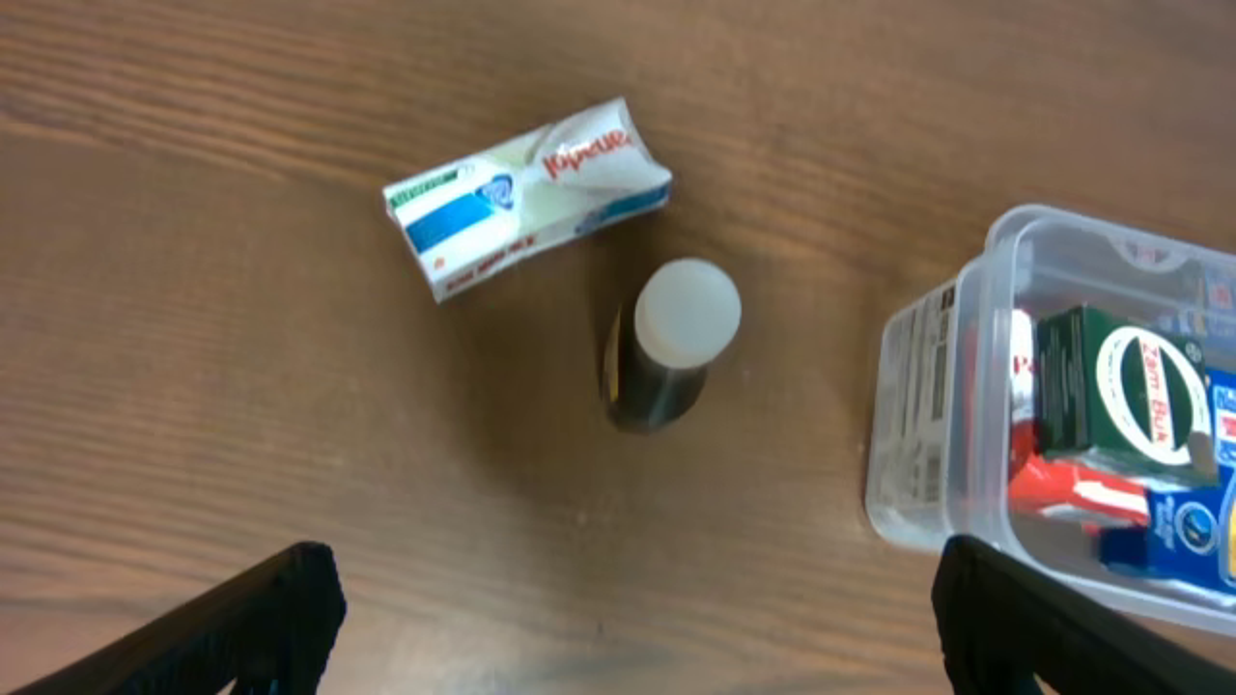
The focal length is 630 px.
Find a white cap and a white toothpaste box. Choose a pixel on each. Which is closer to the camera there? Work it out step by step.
White cap: pixel (688, 305), depth ≈ 18.2 cm
White toothpaste box: pixel (526, 195), depth ≈ 26.9 cm
Comparison: 18.2 < 26.9
Closer: white cap
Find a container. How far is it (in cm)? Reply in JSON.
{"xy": [1063, 259], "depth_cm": 23.8}
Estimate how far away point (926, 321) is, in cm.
26.5
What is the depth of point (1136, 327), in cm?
25.5
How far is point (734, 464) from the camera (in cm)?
28.5
